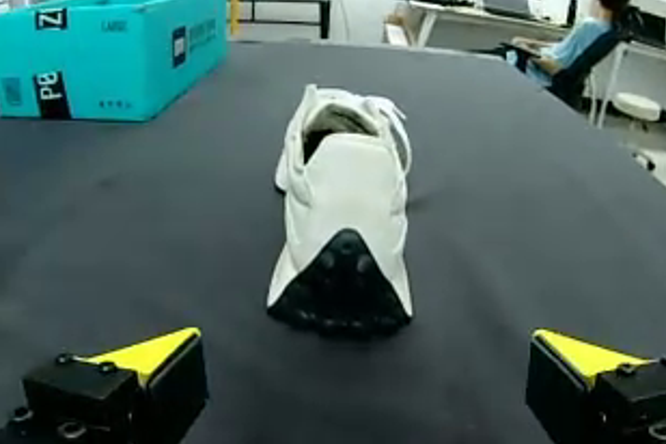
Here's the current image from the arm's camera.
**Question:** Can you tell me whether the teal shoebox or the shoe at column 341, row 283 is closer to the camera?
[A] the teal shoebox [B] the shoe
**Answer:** [B] the shoe

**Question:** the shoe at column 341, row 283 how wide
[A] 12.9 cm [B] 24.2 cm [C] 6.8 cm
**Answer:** [C] 6.8 cm

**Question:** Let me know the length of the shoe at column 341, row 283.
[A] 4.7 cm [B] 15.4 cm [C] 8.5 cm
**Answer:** [B] 15.4 cm

